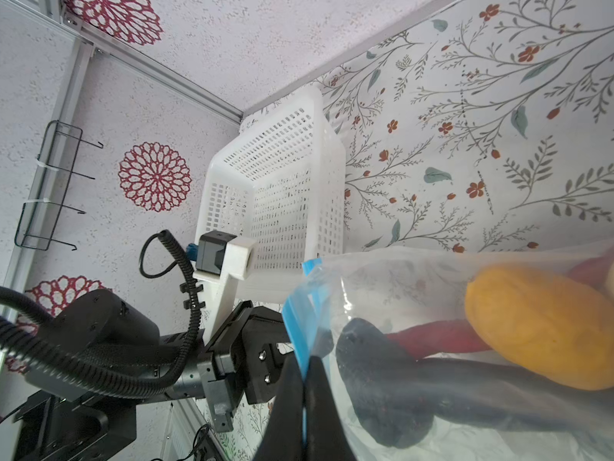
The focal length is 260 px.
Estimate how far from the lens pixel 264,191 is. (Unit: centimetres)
56.6
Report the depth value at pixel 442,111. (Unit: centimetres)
30.6
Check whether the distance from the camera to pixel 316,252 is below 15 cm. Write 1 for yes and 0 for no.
0
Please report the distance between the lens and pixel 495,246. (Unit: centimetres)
24.7
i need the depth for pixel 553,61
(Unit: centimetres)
23.7
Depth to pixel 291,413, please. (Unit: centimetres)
6.8
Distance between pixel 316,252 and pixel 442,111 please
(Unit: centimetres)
22.0
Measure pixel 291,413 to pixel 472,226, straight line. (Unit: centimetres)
26.5
